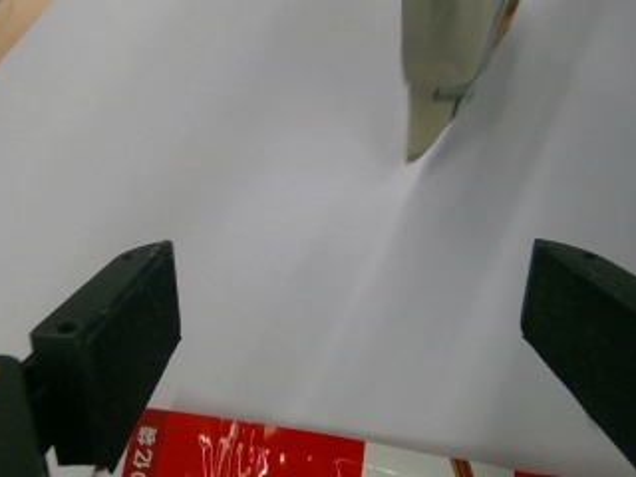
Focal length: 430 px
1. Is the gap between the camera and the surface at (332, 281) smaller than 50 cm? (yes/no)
Yes.
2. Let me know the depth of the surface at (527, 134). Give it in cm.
The camera is 22.7 cm from the surface at (527, 134).
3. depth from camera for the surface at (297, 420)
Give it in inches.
7.7 in, roughly.
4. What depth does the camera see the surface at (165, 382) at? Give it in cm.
Depth: 21.1 cm.
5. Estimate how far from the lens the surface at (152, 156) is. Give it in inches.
I'd estimate 10.3 in.
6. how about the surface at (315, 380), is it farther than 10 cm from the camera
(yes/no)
Yes.
